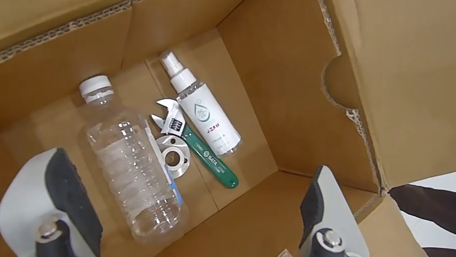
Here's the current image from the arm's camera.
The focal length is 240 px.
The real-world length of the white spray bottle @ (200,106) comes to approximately 134 mm.
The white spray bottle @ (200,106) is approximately 37 mm in width.
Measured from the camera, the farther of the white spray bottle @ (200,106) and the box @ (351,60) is the white spray bottle.
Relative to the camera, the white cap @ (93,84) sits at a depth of 227 mm.
